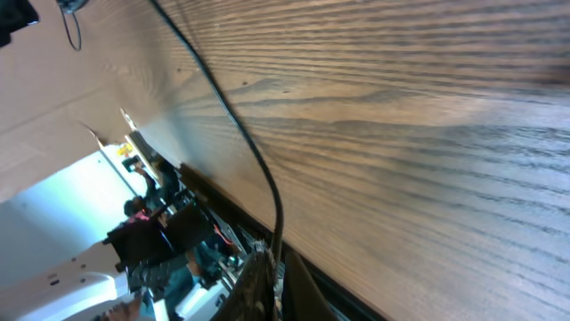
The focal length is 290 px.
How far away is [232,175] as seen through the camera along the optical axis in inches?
12.86

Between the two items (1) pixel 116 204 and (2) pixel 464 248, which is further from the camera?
(1) pixel 116 204

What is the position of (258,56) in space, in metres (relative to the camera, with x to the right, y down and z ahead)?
(-0.012, -0.053, 0.150)

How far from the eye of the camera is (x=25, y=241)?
10.657 ft

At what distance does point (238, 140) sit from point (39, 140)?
78.9 centimetres

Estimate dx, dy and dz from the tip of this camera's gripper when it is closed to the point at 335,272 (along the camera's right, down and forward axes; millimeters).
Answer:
(46, 64, 156)

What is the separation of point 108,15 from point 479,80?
41.1 cm

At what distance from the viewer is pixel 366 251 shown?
0.603 feet

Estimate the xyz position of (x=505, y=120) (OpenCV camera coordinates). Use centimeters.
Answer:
(6.0, -1.0, 7.7)

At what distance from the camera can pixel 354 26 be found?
0.315ft

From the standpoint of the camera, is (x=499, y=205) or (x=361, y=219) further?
(x=361, y=219)

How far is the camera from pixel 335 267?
244 mm

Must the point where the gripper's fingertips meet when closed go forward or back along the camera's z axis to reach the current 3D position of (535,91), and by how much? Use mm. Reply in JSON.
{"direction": "back", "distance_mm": 27}

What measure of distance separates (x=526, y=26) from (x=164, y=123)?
0.483 metres

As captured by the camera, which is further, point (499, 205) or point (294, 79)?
point (294, 79)

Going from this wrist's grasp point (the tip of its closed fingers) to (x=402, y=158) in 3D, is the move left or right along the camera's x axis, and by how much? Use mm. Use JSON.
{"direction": "right", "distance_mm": 48}

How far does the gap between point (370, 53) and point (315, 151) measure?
0.235ft

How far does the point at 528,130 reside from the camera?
74 millimetres

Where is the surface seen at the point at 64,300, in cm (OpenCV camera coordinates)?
(-25.6, 16.6, 33.6)

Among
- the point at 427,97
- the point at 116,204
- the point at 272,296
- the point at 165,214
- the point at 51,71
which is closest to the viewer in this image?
the point at 272,296

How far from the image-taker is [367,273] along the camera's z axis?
0.201 m

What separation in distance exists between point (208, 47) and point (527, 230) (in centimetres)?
18.6

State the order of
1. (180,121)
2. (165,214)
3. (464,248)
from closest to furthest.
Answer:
1. (464,248)
2. (180,121)
3. (165,214)

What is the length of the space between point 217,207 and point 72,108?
63.8 centimetres

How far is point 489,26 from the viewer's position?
0.223ft

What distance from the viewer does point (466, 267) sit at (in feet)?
0.399

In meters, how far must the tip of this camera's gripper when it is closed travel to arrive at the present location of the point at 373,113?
0.066
